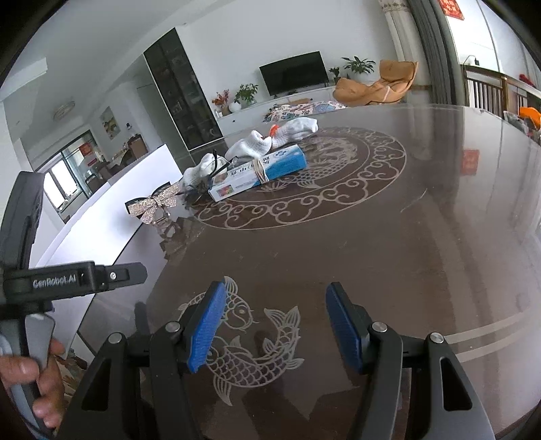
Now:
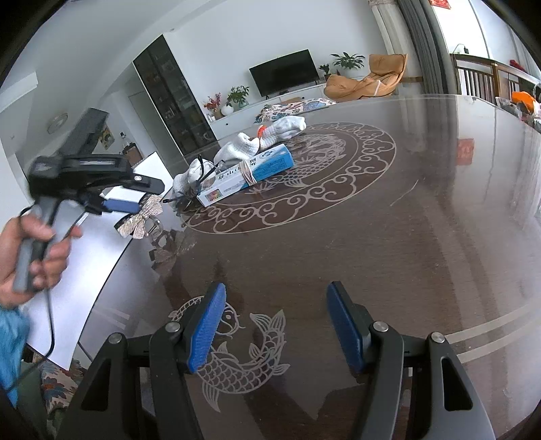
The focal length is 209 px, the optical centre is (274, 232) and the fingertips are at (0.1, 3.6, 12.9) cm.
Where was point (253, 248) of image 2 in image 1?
[265, 246]
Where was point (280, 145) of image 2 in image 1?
[294, 145]
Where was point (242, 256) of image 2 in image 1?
[254, 252]
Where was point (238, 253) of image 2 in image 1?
[250, 250]
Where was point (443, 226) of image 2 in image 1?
[445, 235]
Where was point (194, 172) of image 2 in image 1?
[207, 166]
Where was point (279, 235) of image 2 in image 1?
[292, 234]
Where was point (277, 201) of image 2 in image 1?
[290, 200]
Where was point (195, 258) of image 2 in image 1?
[205, 252]
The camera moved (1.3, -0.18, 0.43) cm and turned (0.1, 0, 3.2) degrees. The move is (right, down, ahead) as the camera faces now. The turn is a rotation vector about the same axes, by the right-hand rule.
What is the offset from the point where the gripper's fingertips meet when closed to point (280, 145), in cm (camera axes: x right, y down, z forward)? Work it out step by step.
Same point in image 1: (294, 145)
Lens distortion: small
Without the rotation = (294, 145) rotated by (-0.1, 0, -3.2) degrees = (289, 144)
Shift in x = 289 - 280 = 9 px, too small to triangulate
Depth by eye ≈ 28.6 cm
Right of the camera ≈ 1.0 cm
Down from the camera ≈ -12.7 cm
Offset = (right, down, depth) - fingertips = (1.0, -12.7, 28.6) - (0.1, 3.6, 12.9) = (0.9, -16.3, 15.7) cm
If I closed now, would that point be between the fingertips? no
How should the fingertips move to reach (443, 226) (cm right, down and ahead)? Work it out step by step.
Same point in image 1: (445, 235)
Lens distortion: too large to triangulate
Depth by eye ≈ 12.5 cm
Right of the camera ≈ 13.4 cm
Down from the camera ≈ -0.5 cm
Offset = (right, down, depth) - fingertips = (13.4, -0.5, 12.5) - (0.1, 3.6, 12.9) = (13.3, -4.1, -0.4) cm
If I closed now, would that point be between the fingertips? no
